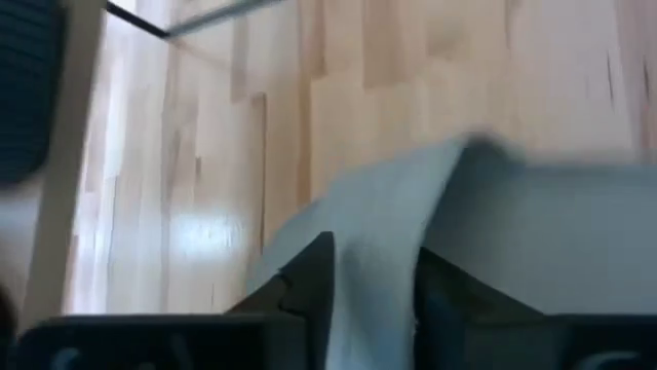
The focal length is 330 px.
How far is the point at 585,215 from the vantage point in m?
0.16

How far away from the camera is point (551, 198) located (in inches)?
6.57

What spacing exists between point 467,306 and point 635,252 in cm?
14.5

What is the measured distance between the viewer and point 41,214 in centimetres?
12.6

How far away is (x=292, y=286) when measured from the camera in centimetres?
6.7

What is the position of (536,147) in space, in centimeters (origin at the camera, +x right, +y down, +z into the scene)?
(11.4, -2.3, 18.3)

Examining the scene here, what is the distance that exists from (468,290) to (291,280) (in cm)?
3.7

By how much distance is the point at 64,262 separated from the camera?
0.426ft

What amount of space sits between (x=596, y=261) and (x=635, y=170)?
4.8 cm

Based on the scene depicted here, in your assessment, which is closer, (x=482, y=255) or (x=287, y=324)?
(x=287, y=324)

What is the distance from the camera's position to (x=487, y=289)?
68 millimetres

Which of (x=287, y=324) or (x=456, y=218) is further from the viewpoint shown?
(x=456, y=218)

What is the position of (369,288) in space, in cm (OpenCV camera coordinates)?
(1.0, 2.8, 9.3)

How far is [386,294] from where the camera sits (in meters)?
0.09

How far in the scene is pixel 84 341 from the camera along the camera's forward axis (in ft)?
0.11

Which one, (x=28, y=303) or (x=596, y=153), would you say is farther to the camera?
(x=596, y=153)

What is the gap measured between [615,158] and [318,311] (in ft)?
0.58
